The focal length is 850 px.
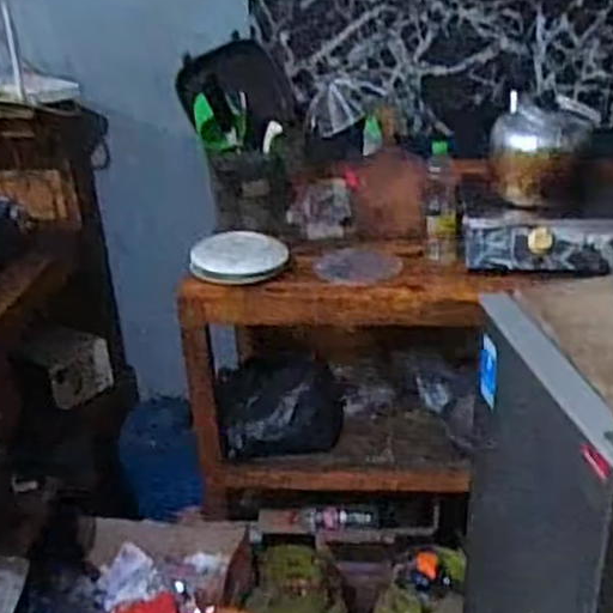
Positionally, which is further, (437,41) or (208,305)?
(437,41)

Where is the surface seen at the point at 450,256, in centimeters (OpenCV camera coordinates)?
(30.8, -10.2, 180.0)

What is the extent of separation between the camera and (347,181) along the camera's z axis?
191.3 centimetres

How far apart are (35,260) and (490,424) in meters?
1.01

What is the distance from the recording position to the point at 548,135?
66.67 inches

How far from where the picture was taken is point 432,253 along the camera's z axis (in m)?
1.80

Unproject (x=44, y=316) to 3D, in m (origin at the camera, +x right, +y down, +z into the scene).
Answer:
(-0.537, 0.027, 1.839)

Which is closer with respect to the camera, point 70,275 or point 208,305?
point 208,305

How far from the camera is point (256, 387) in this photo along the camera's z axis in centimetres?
186.5

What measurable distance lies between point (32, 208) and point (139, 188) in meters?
0.30

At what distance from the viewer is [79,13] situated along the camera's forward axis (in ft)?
6.29

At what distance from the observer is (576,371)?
3.609ft

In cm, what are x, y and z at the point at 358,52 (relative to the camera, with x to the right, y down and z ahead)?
(12.0, -54.9, 192.8)

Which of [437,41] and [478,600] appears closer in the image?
[478,600]

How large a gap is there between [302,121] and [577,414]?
1.16 m

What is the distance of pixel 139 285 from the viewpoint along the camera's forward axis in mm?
2203

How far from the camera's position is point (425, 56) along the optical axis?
194.5 cm

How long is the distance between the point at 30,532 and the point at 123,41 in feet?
3.54

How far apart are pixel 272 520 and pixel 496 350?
926 millimetres

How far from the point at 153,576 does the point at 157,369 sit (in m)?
0.57

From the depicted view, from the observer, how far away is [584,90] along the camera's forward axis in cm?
199.1
